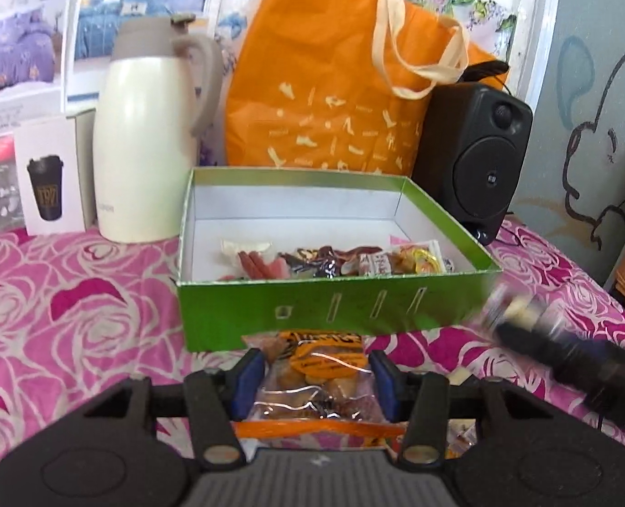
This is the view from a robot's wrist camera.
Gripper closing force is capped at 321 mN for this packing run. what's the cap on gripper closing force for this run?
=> 321 mN
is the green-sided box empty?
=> No, there are several wrapped items in it.
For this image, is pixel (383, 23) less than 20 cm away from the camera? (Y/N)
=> N.
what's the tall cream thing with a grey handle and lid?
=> It looks like a thermal jug.
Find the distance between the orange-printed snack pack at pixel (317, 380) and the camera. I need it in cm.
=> 12.9 cm.
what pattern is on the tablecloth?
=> It has a pink and white rose pattern.
